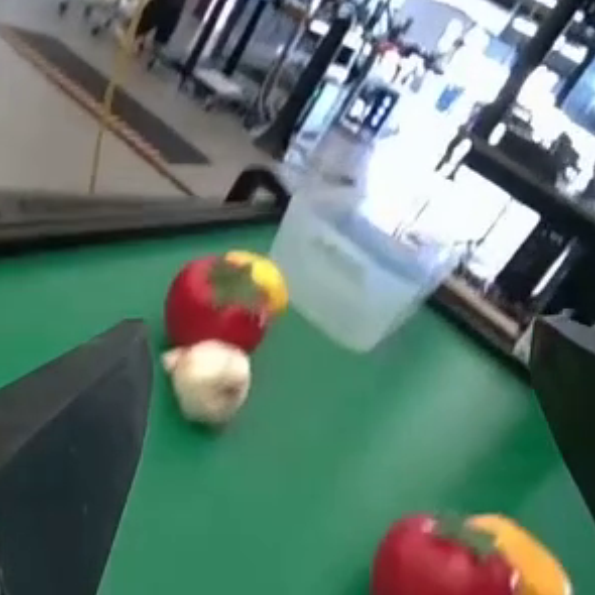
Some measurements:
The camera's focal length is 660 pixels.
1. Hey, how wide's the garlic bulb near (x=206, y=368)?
44 mm
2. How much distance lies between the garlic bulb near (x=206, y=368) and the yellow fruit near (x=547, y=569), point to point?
217 mm
